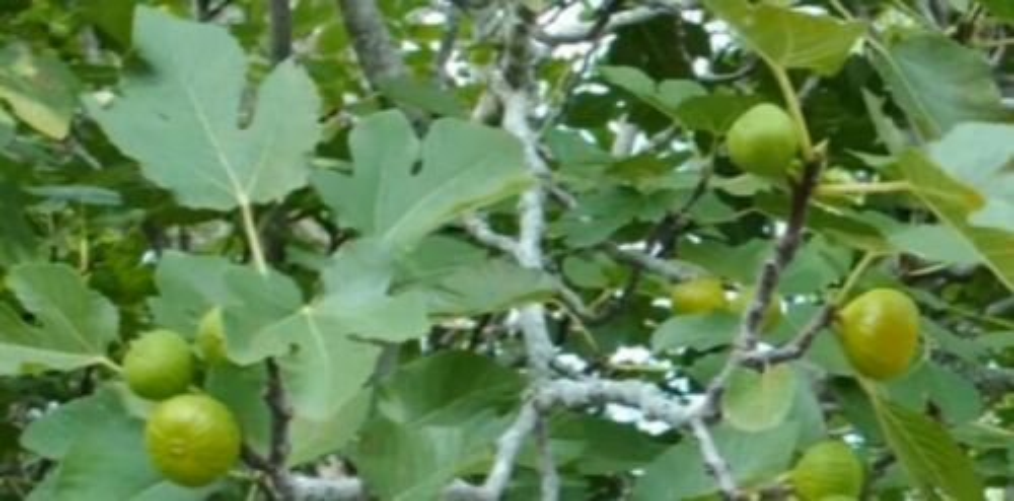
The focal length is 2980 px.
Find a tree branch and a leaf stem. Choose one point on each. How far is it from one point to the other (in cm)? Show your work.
Tree branch: at (769, 278), depth ≈ 140.0 cm
Leaf stem: at (862, 187), depth ≈ 133.8 cm
Gap across the image ≈ 5.5 cm
Depth gap = 140.0 - 133.8 = 6.2 cm
Distance = sqrt(gap across the image^2 + depth gap^2) = sqrt(5.5^2 + 6.2^2) = 8.3 cm
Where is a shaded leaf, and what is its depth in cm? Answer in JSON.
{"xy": [209, 118], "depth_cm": 149.1}
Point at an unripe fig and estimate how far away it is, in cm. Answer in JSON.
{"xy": [191, 439], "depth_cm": 134.6}
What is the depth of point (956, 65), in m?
1.710
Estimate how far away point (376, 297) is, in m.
1.359
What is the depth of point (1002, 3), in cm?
185.4
